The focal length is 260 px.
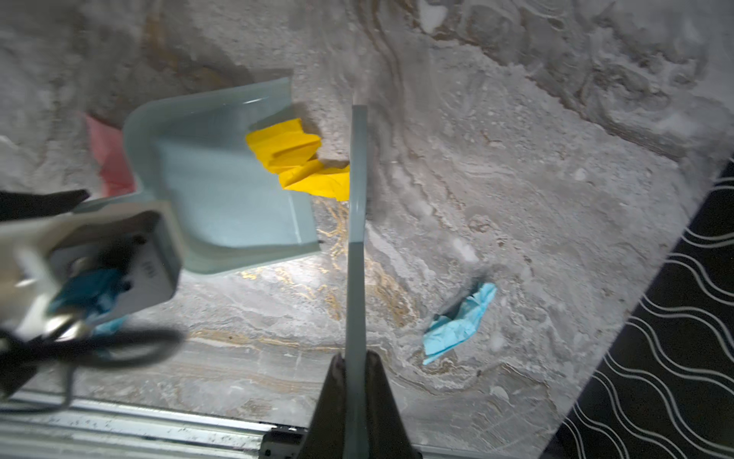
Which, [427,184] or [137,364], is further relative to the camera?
[137,364]

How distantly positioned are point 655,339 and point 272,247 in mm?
435

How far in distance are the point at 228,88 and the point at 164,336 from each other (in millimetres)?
229

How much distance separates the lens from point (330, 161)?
21.1 cm

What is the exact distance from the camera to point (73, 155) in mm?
201

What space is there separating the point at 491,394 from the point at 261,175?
33.6cm

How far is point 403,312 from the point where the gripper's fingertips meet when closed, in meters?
0.176

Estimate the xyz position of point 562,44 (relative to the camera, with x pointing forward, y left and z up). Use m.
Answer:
(0.193, -0.158, 0.126)

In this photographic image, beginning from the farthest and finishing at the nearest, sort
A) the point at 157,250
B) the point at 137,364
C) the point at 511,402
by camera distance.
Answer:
the point at 511,402, the point at 137,364, the point at 157,250

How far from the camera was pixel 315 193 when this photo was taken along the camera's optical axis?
0.707 feet

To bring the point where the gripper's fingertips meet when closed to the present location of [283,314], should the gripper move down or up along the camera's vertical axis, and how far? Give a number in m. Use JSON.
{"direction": "down", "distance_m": 0.034}

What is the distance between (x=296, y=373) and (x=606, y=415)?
1.277ft

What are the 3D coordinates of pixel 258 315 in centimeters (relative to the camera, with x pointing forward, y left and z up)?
(25.2, 9.3, -8.5)

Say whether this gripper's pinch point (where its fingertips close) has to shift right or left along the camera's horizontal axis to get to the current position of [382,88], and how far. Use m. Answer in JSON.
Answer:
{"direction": "right", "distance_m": 0.023}

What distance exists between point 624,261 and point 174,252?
14.74 inches

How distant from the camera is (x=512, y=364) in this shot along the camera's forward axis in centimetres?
28.6

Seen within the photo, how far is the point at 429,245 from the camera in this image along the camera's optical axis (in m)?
0.238

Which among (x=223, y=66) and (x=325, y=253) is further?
(x=325, y=253)

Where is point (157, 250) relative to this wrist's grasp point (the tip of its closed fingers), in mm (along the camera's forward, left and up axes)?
(6, 75, 40)

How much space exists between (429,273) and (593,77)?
197mm

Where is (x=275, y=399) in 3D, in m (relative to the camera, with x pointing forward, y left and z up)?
(0.285, 0.086, -0.183)

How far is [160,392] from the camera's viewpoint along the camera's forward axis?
0.275 metres

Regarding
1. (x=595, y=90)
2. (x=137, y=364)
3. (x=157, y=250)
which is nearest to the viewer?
(x=157, y=250)

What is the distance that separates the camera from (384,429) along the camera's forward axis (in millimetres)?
62

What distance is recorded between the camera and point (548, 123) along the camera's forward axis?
21.0 centimetres

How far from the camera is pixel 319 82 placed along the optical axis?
193 mm

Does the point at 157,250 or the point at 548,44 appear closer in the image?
the point at 157,250
